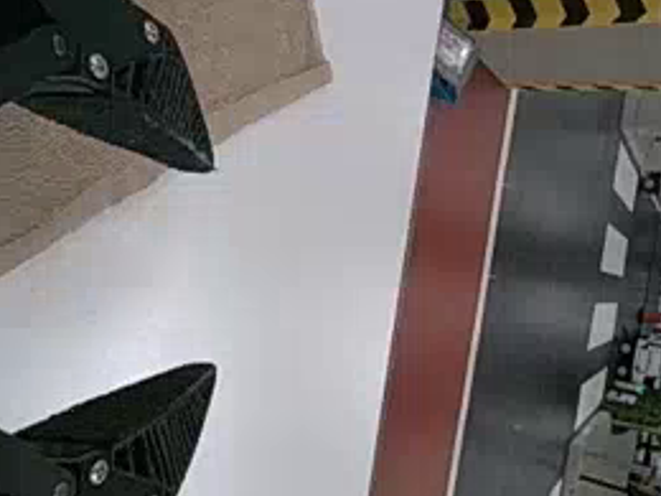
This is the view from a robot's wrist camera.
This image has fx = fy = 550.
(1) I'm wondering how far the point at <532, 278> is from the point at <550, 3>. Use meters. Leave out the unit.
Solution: 2.22
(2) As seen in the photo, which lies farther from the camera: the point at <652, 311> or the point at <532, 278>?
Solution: point at <652, 311>
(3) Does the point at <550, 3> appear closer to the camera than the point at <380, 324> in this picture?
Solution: No.
